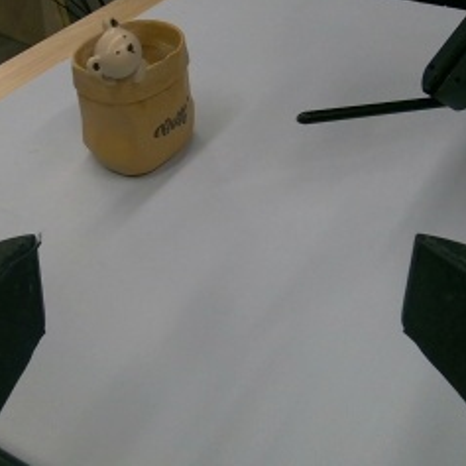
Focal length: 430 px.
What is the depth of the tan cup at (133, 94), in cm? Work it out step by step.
Real size ~ 7.5 cm
Endpoints: (79, 101), (190, 88)
Apparent size = sqrt((190 - 79)**2 + (101 - 88)**2) = 112 px
Depth = focal length * real size / apparent size = 430 * 7.5 / 112 = 28.8 cm
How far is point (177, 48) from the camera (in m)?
0.273
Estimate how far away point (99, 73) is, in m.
0.242
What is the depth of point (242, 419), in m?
0.197
